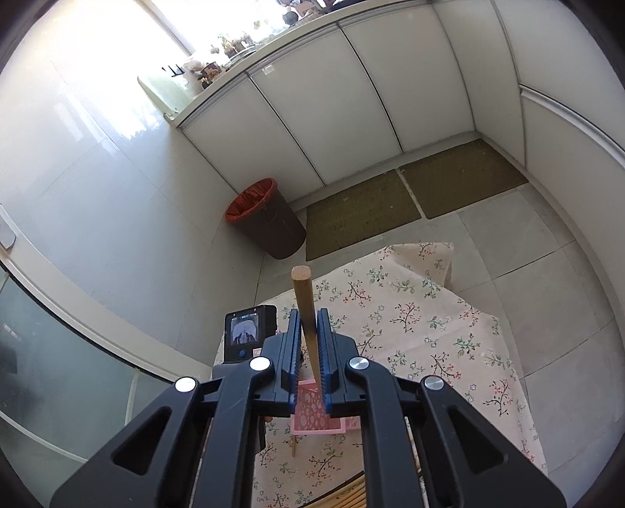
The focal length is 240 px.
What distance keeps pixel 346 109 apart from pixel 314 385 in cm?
94.3

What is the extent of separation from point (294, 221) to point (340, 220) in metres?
0.201

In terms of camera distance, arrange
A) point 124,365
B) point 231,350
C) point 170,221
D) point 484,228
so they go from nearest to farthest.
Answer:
point 231,350
point 124,365
point 484,228
point 170,221

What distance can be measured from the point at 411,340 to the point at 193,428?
36.7cm

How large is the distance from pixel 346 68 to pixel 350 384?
98.2 centimetres

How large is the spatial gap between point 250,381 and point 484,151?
122.6cm

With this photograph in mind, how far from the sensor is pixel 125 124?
593 millimetres

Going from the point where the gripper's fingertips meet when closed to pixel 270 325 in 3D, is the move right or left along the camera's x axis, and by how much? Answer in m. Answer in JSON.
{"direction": "left", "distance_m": 0.054}

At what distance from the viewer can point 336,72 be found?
703mm

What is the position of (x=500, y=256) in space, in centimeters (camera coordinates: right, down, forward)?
(57.6, -0.4, 55.1)

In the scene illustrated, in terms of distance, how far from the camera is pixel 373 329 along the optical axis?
0.394m

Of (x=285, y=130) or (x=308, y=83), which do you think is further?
(x=285, y=130)

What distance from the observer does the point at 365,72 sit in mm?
694

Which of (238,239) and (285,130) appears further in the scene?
(238,239)

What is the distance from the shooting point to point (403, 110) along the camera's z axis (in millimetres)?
800

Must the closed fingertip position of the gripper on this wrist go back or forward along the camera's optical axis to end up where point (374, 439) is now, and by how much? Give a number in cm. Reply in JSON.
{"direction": "back", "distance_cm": 8.6}

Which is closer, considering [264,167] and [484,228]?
[484,228]

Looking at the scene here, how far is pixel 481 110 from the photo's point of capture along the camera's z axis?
2.124 feet

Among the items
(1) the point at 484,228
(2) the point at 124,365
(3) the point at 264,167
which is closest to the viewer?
(2) the point at 124,365

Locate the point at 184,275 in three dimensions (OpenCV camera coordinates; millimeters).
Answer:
(-413, 57, 727)

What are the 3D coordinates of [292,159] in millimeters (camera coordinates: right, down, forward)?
(-69, -438, 1007)

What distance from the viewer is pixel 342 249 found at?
36.46 inches

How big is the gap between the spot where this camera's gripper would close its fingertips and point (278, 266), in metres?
0.959

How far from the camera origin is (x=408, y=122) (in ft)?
2.758

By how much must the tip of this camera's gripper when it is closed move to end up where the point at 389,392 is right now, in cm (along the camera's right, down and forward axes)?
(2.2, 0.2, -7.0)

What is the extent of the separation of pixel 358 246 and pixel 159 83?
1204 mm

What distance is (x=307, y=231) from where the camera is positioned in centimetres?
111.4
